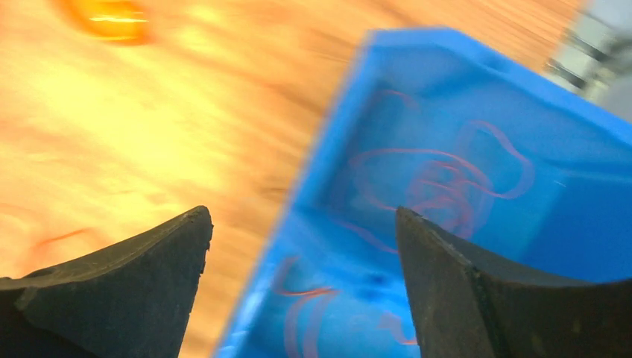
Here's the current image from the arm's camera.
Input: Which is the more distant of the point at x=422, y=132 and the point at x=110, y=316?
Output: the point at x=422, y=132
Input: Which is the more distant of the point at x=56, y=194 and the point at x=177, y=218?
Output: the point at x=56, y=194
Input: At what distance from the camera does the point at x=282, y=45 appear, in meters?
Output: ~0.279 meters
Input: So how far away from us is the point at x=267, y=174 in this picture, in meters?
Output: ~0.293 meters
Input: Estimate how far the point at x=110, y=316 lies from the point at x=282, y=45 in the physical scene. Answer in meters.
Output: ~0.252 meters
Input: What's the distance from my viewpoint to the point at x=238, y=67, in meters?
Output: ~0.280 meters
